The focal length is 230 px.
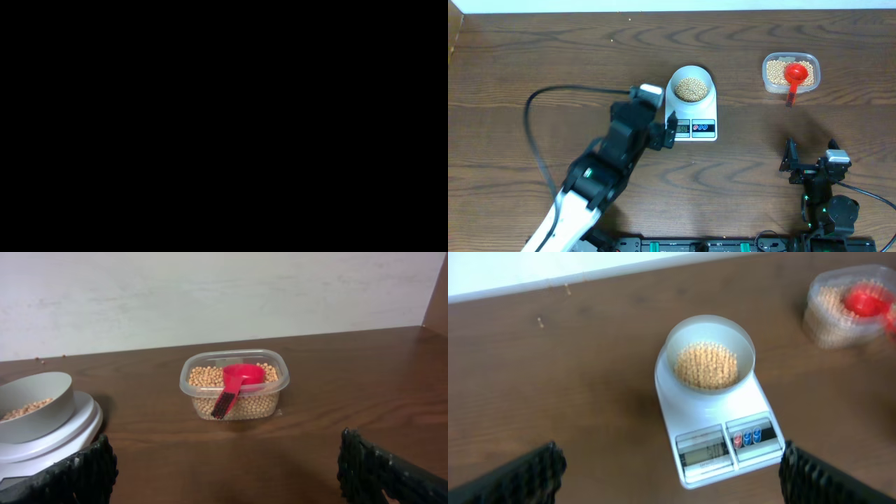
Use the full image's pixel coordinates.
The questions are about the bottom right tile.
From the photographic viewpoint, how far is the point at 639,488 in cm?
30.1

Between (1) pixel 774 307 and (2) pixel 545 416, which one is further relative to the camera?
(1) pixel 774 307

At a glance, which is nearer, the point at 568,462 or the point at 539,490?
the point at 539,490

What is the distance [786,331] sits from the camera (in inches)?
17.48

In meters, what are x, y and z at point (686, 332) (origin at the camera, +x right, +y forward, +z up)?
(0.019, 0.336, 0.069)

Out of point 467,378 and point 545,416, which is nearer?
point 545,416

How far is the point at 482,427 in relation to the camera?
0.336 metres

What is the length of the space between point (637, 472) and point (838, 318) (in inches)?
15.43

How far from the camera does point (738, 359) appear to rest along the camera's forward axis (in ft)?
1.078

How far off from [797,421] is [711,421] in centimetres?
14.2

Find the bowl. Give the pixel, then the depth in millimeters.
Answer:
(745, 357), 316 millimeters

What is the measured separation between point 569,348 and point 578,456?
7.70 inches

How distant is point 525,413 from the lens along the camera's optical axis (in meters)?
0.347

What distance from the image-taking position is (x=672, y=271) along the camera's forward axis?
525 mm

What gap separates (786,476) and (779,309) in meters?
0.458

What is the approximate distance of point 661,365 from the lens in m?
0.344

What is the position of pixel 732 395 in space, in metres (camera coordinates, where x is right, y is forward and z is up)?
(0.087, 0.341, -0.025)

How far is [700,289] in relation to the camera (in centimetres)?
49.8
